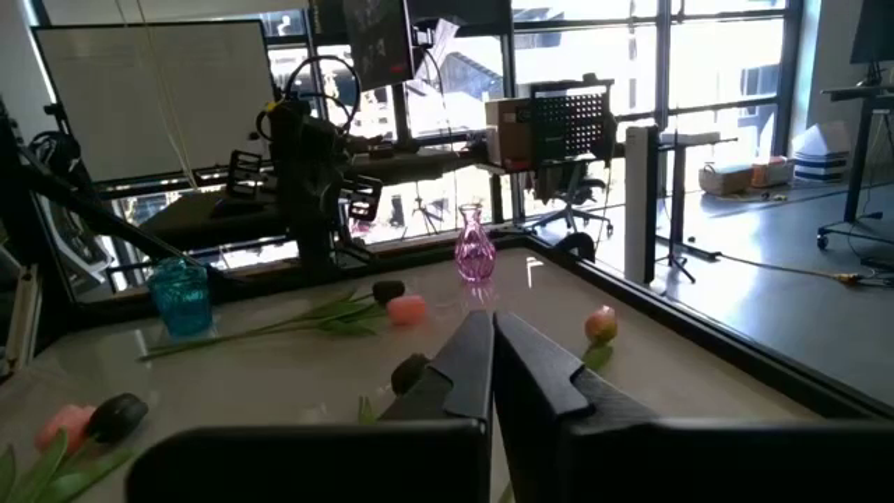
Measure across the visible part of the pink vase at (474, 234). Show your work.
True size: about 11.3 cm
Opposite edges: (474, 204), (474, 281)
Size in pixels = 281 - 204 = 77 px
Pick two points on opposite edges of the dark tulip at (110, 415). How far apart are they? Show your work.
True size: about 3.4 cm
Opposite edges: (99, 407), (132, 431)
Size in pixels = sqrt((132 - 99)^2 + (431 - 407)^2) = 41 px
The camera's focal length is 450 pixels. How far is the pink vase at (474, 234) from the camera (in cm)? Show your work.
Distance = focal length * true size / size in pixels = 450 * 11.3 / 77 = 66.0 cm
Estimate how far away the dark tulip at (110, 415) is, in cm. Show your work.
Distance = focal length * true size / size in pixels = 450 * 3.4 / 41 = 37.3 cm
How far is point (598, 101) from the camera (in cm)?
241.2
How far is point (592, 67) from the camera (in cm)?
404.7
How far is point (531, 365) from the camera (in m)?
0.07
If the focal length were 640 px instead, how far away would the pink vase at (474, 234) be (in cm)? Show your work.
Distance = focal length * true size / size in pixels = 640 * 11.3 / 77 = 93.9 cm
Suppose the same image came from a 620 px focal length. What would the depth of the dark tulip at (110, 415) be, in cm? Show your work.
Distance = focal length * true size / size in pixels = 620 * 3.4 / 41 = 51.4 cm
